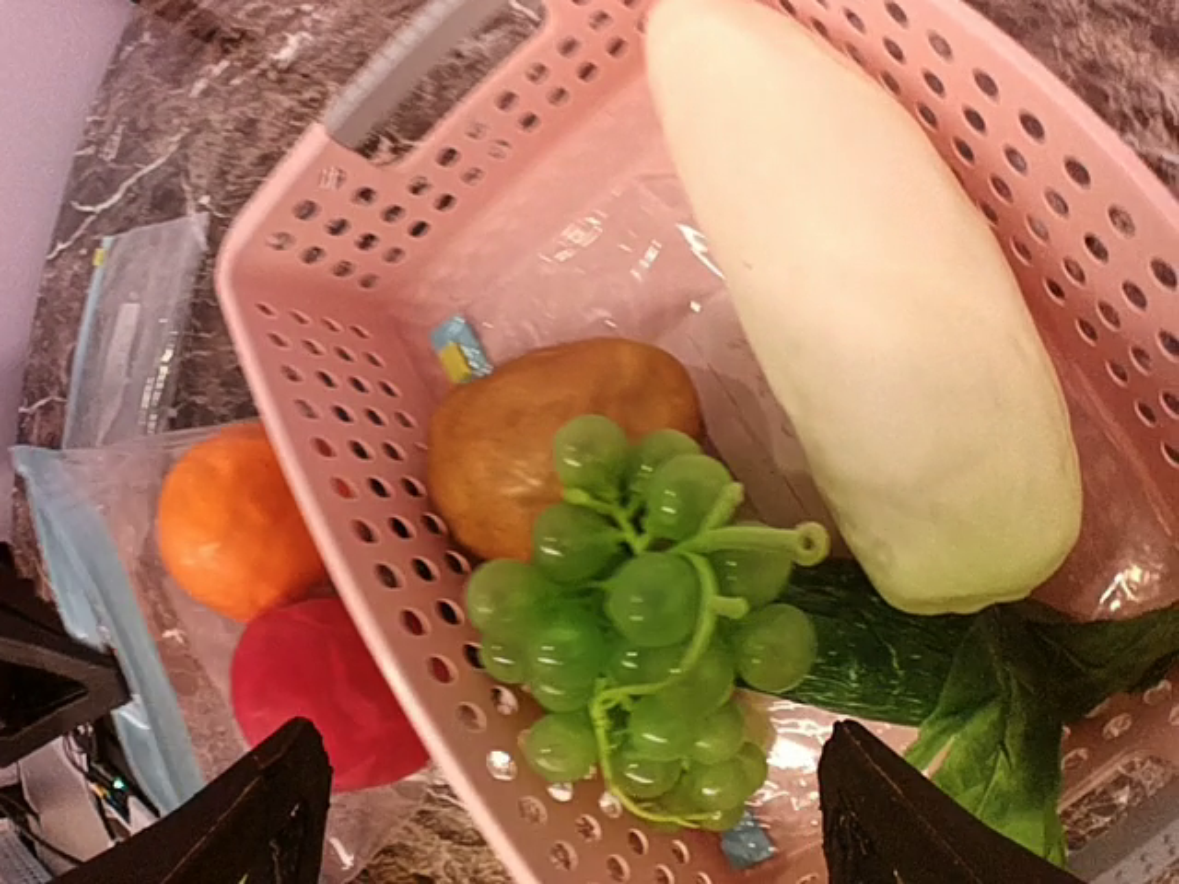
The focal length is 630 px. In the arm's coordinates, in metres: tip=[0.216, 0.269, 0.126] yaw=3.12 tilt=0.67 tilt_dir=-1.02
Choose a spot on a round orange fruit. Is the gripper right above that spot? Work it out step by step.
Round orange fruit: at (234, 538)
Where the gripper would land: (646, 699)
Offset right in the image ≈ -0.139 m
Offset up in the image ≈ 0.031 m
Image right, in the arm's axes = (cos(yaw), sin(yaw)) = (cos(3.12), sin(3.12)) = (-1.000, 0.022)
Image up, in the arm's axes = (-sin(yaw), cos(yaw)) = (-0.022, -1.000)
Move = offset right × image right + offset up × image up = -0.139 × (-1.000, 0.022) + 0.031 × (-0.022, -1.000) = (0.138, -0.034) m
Target = tip + move = (0.216, 0.269) + (0.138, -0.034) = (0.354, 0.235) m
Distance to move = √(0.138² + (-0.034)²) = 0.142 m
Lined up (within 0.02 m)? 0.142 ≥ 0.02, so no
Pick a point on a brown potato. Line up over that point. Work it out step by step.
Brown potato: at (492, 479)
Where the gripper would land: (646, 699)
Offset right in the image ≈ -0.047 m
Offset up in the image ≈ 0.050 m
Image right, in the arm's axes = (cos(yaw), sin(yaw)) = (cos(3.12), sin(3.12)) = (-1.000, 0.022)
Image up, in the arm's axes = (-sin(yaw), cos(yaw)) = (-0.022, -1.000)
Move = offset right × image right + offset up × image up = -0.047 × (-1.000, 0.022) + 0.050 × (-0.022, -1.000) = (0.046, -0.051) m
Target = tip + move = (0.216, 0.269) + (0.046, -0.051) = (0.262, 0.218) m
Distance to move = √(0.046² + (-0.051)²) = 0.069 m
Already lined up (within 0.02 m)? 0.069 ≥ 0.02, so no
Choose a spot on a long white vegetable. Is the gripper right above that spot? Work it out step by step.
Long white vegetable: at (881, 308)
Where the gripper would land: (646, 699)
Offset right in the image ≈ 0.052 m
Offset up in the image ≈ 0.079 m
Image right, in the arm's axes = (cos(yaw), sin(yaw)) = (cos(3.12), sin(3.12)) = (-1.000, 0.022)
Image up, in the arm's axes = (-sin(yaw), cos(yaw)) = (-0.022, -1.000)
Move = offset right × image right + offset up × image up = 0.052 × (-1.000, 0.022) + 0.079 × (-0.022, -1.000) = (-0.054, -0.078) m
Target = tip + move = (0.216, 0.269) + (-0.054, -0.078) = (0.162, 0.191) m
Distance to move = √((-0.054)² + (-0.078)²) = 0.095 m
Lined up (within 0.02 m)? 0.095 ≥ 0.02, so no
